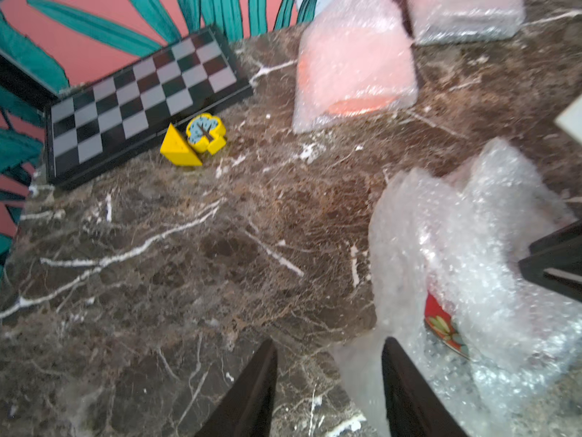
do i go right to grab the orange plate located at [355, 68]? Answer in JSON.
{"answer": true}
Tell me the distance between the camera and the dark red dinner plate located at [443, 325]. Report lengths in centimetres. Answer in JSON.
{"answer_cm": 20.2}
For alignment with the dark red dinner plate located at [443, 325], what lateral step should the arm take (centimetres)? Answer in JSON. Use signs: + is right.
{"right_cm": 9.5}
How far to go forward till I'm level with the orange plate located at [355, 68] (centimetres)? Answer in JSON.
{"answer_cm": 27.8}
